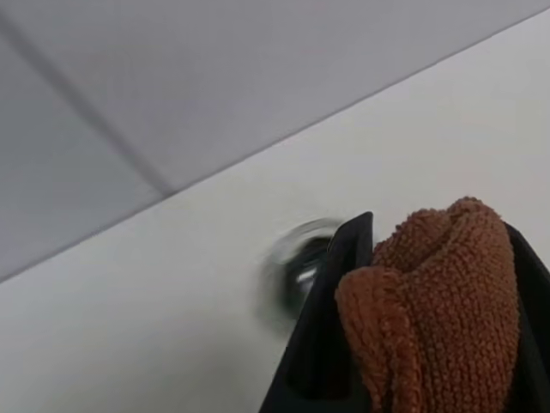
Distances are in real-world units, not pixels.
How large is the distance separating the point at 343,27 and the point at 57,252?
0.957 ft

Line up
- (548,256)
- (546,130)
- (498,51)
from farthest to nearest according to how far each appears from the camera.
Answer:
(498,51) > (546,130) > (548,256)

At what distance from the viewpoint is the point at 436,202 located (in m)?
0.409

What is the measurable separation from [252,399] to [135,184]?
0.189 metres

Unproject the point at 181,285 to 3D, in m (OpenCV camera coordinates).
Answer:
(-0.070, 0.061, 0.443)

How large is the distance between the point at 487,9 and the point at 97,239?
37.2cm

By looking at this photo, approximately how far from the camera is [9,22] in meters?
0.322

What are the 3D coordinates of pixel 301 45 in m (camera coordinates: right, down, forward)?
(0.020, -0.113, 0.401)

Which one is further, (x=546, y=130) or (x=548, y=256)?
(x=546, y=130)

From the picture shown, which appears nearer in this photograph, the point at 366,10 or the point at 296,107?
the point at 366,10

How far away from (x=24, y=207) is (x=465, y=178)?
1.058ft

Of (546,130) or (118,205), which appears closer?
(546,130)

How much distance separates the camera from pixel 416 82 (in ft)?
1.528

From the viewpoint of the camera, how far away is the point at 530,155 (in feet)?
1.327

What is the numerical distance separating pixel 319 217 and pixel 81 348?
20.5 cm

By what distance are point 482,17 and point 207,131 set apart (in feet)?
0.796

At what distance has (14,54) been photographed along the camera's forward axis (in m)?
0.336

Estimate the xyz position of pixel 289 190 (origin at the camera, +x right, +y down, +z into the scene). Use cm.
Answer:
(1.3, -1.3, 45.4)

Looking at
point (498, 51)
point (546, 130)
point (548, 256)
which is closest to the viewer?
point (548, 256)

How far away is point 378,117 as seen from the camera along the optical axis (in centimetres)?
46.1

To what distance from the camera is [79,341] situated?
1.464ft

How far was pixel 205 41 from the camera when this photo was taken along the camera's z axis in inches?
14.65

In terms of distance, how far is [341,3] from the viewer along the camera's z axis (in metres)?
0.384
